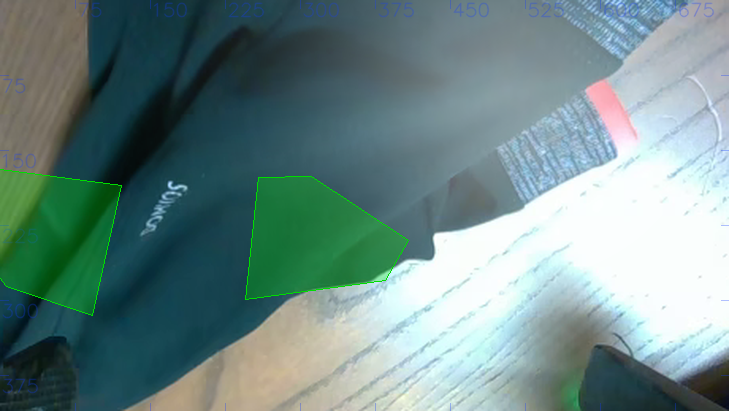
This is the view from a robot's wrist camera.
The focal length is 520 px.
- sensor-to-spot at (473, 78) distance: 15 cm.
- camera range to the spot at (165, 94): 21 cm.
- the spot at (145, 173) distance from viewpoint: 22 cm.
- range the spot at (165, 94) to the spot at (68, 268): 11 cm.
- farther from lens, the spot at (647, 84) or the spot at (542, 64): The spot at (647, 84).
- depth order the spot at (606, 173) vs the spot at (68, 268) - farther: The spot at (68, 268).
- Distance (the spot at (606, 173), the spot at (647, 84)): 4 cm.
